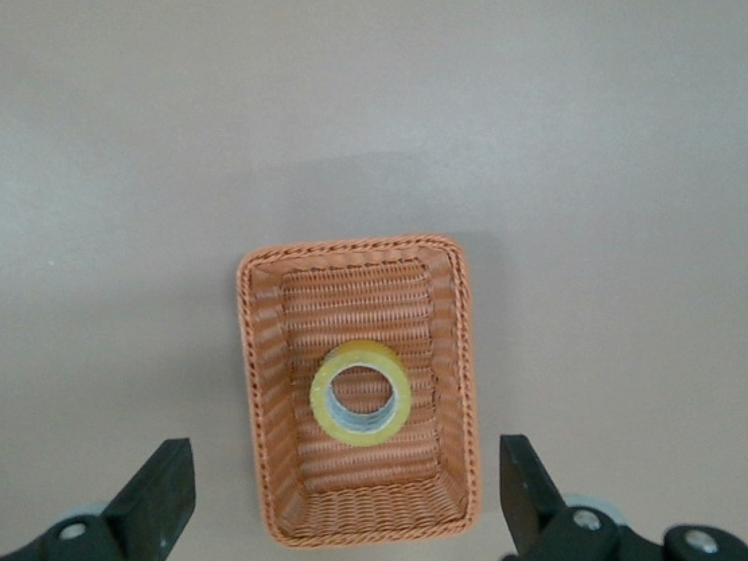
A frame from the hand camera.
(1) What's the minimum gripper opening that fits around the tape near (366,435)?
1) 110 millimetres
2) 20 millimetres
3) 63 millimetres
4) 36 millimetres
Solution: 1
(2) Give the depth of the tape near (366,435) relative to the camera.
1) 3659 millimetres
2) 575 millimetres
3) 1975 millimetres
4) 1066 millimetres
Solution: 2
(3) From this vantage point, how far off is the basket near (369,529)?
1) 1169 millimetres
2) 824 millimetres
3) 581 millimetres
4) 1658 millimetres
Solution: 3
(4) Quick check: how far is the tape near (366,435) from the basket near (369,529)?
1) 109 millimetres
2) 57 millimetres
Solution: 1
